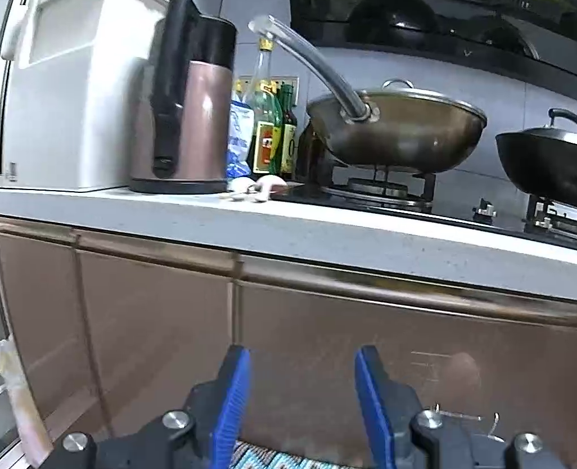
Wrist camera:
A string stretched from the surface at (x=317, y=412) to the surface at (x=468, y=242) would measure 27.3 cm.
The surface at (x=355, y=265) has a depth from the camera of 33.9 cm.
The surface at (x=535, y=230) sits 41.5 cm from the camera.
